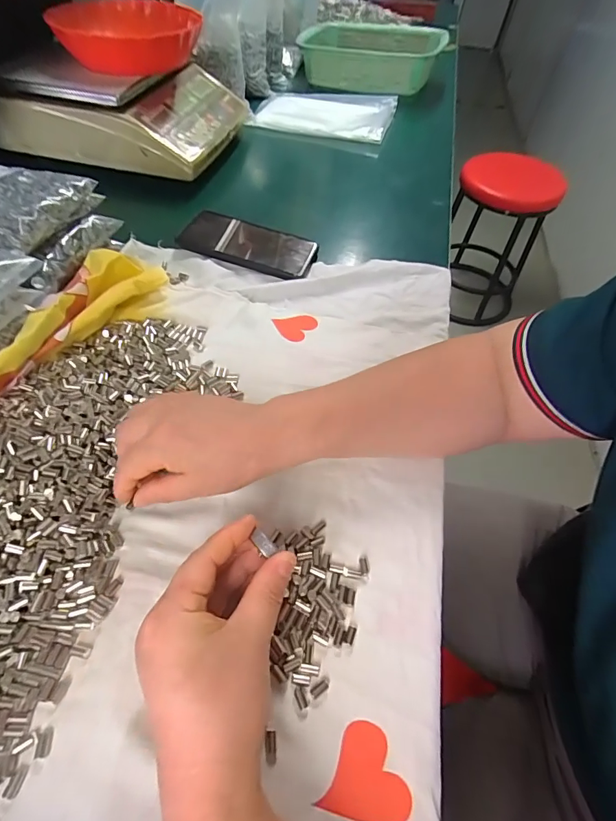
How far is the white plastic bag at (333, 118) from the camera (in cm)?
82.1
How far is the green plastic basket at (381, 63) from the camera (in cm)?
93.8
